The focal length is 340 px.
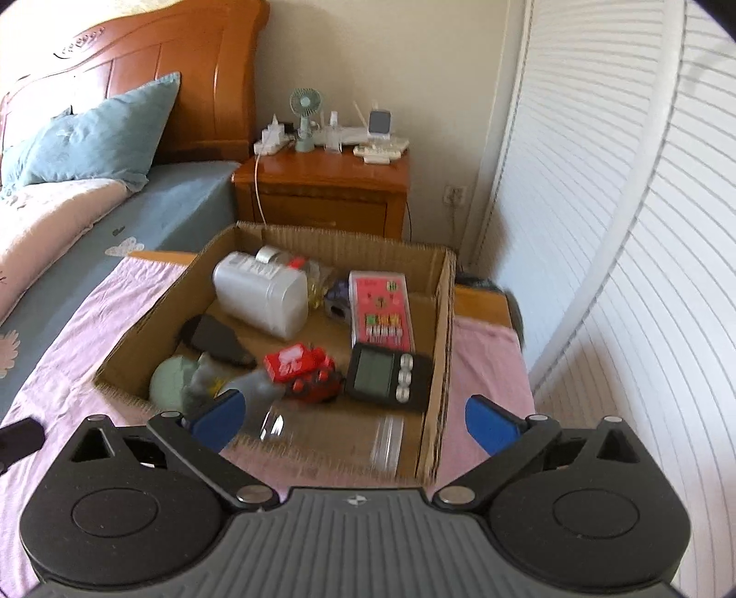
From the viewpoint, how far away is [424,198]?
1210 millimetres

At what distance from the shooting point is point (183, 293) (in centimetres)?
30.0

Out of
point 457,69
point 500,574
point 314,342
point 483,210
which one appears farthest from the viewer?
point 483,210

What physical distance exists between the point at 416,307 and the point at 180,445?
0.312 m

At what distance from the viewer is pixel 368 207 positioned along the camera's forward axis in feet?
2.805

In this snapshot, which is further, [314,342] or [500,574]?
[314,342]

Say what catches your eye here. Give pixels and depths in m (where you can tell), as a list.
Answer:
- black digital timer [389, 378]: 0.268 m
- pink card pack [380, 308]: 0.310 m
- red toy truck [301, 366]: 0.258 m
- white plastic container [262, 295]: 0.289 m
- cardboard box [439, 358]

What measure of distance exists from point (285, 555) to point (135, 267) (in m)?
0.500

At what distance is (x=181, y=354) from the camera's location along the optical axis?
0.296 meters

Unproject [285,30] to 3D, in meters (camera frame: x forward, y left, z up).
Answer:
(0.819, 0.234, 0.938)

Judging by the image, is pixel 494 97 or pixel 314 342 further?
pixel 494 97

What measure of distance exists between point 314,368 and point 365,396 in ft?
0.144

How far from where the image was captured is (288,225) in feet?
2.988

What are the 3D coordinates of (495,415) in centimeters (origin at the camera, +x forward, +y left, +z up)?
(10.6, -4.7, -3.4)

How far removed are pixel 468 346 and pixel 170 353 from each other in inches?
11.69

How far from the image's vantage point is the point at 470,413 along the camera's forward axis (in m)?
0.125

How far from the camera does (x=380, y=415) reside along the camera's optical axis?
263 millimetres

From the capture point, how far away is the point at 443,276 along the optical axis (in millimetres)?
343
